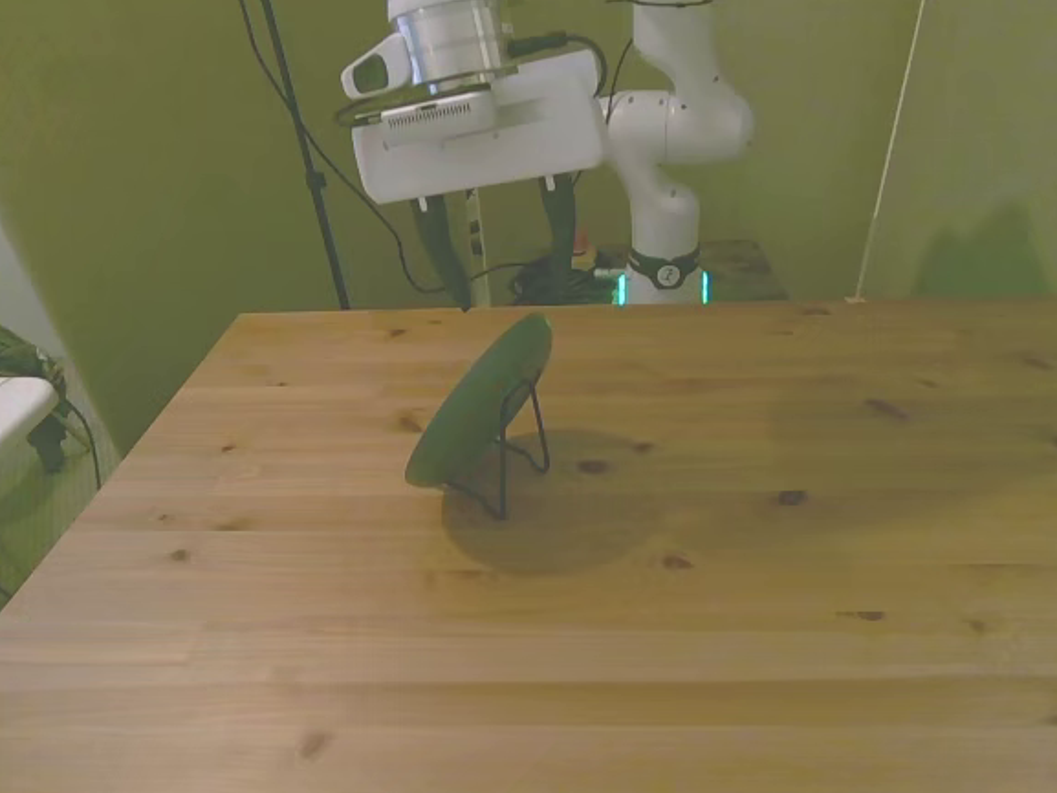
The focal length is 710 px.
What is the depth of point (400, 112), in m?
0.534
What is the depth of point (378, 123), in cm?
54.6
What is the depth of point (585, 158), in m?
0.510
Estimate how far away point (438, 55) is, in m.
0.485
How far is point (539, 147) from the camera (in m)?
0.516
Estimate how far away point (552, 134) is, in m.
0.510
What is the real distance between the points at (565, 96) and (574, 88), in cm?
0.8
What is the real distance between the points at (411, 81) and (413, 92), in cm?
2.1
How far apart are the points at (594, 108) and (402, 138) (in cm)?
15.1
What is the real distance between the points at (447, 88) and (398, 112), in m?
0.050
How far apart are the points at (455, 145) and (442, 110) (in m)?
0.026
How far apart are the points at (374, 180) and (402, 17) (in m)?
0.127
